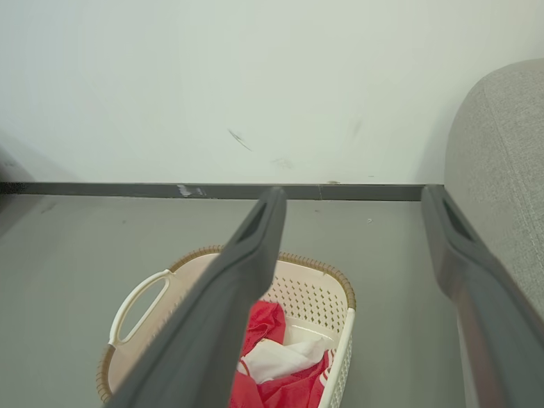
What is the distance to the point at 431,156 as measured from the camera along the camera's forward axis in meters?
0.61

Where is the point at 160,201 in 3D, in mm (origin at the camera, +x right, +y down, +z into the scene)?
(-272, -7, 940)

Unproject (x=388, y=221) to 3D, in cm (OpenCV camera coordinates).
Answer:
(23.7, 3.6, 68.6)

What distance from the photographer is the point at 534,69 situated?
340mm

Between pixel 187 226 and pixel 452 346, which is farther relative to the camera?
pixel 187 226

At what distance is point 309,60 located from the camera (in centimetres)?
56.3

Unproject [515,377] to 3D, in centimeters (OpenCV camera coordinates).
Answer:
(4.0, 2.9, 5.3)

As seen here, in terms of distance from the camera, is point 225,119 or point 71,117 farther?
point 71,117

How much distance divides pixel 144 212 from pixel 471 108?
78.2 centimetres

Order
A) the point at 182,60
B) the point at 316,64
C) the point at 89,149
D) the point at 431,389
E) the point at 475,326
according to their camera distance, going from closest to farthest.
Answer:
the point at 475,326
the point at 431,389
the point at 316,64
the point at 182,60
the point at 89,149

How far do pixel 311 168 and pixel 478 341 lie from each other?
674 millimetres

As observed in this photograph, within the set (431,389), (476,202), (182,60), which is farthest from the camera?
(182,60)

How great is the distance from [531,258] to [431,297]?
358 millimetres

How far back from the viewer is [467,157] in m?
0.36

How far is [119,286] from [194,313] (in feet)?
2.48

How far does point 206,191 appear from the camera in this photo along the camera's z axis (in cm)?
88.4

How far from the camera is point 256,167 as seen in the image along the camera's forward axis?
0.78m

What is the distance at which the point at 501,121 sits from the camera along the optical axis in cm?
31.2

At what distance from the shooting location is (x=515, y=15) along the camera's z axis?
1.322ft

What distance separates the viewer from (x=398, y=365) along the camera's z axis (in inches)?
19.33

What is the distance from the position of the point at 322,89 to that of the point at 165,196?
0.53 meters

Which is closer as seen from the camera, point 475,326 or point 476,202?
point 475,326

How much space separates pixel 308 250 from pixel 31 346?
529mm
